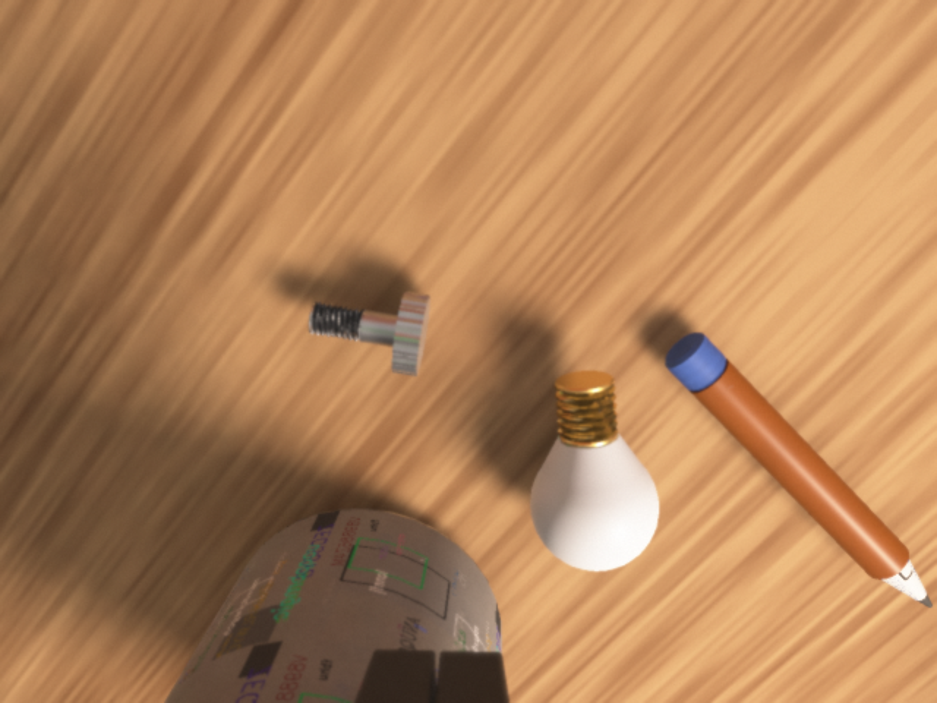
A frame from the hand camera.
<question>From the wrist cam's point of view, where is the marker relative to the gripper's aim, horizontally and vertically? Answer in inches. Leave out the unit. Count left and down as positive.</question>
<answer>(-3.1, -0.4)</answer>
<question>As the gripper's camera sees it, which way, up or down, to aim at the bolt?</question>
<answer>up</answer>
<question>how much to nudge the hand left or right for the point at <144, 245>
Answer in inches. Leave out the unit. Positive means left.</question>
<answer>3.0</answer>
<question>For a straight-on approach to the bulb, what lateral and vertical repositioning does the gripper need first? Answer in inches. Leave out the unit. Count left and down as positive.</question>
<answer>(-1.2, -0.4)</answer>
<question>Before approaching the point at <432, 456>, how far must I move horizontally and vertically to be lined up? Answer in inches. Leave out the unit. Use signs: + is left and down.</question>
<answer>(0.3, -0.2)</answer>
<question>Tell me the up/down offset of the point at <66, 281> relative to the end effector's line of sight in the wrist image. Answer in inches. Leave out the unit. Use signs: + is down.</question>
<answer>-2.0</answer>
